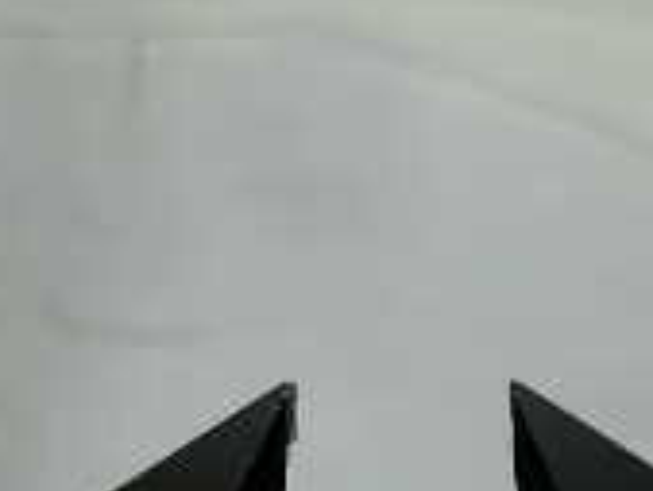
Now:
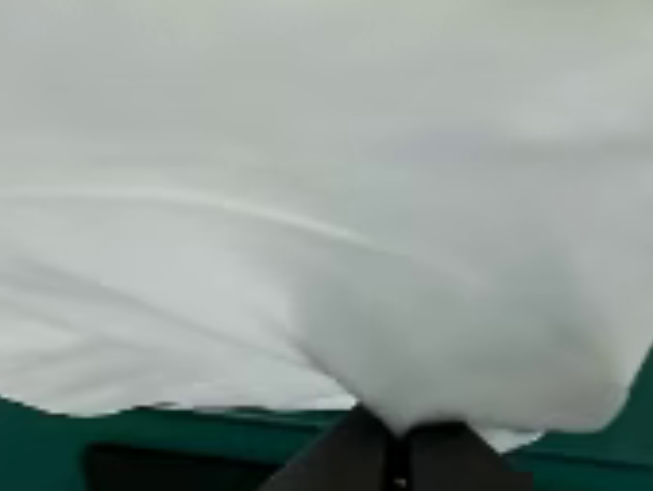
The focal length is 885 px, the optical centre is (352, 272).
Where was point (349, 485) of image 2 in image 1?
on the gripper
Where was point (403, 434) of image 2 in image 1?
on the gripper
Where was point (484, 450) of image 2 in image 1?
on the gripper
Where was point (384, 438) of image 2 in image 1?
on the gripper
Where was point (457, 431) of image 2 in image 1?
on the gripper
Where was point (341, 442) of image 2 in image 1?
on the gripper
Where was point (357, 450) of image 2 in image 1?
on the gripper
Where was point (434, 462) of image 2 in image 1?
on the gripper
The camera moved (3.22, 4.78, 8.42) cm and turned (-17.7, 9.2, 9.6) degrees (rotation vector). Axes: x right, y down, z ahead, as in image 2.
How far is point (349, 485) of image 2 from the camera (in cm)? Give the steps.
Same point in image 1: it moves with the camera, so can't triangulate
Depth ≈ 12.2 cm
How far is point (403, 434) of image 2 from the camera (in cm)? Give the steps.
Same point in image 1: it moves with the camera, so can't triangulate
Depth ≈ 14.4 cm
